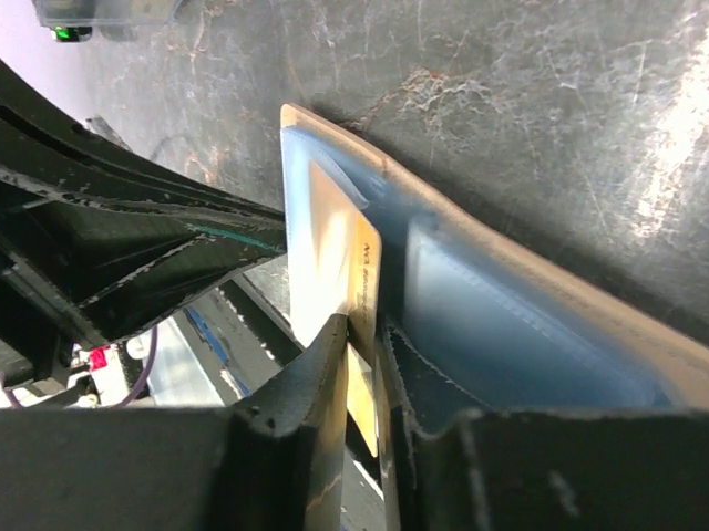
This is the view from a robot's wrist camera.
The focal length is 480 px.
Taking the gold card near (x=336, y=253) as the reference, the surface at (x=192, y=240) is farther away by 1 inch.
Taking the surface at (x=616, y=127) as the reference, the surface at (x=95, y=293) is farther away by 3 inches.
Taking the surface at (x=643, y=187) as the reference, the surface at (x=228, y=217) is farther away by 4 inches.
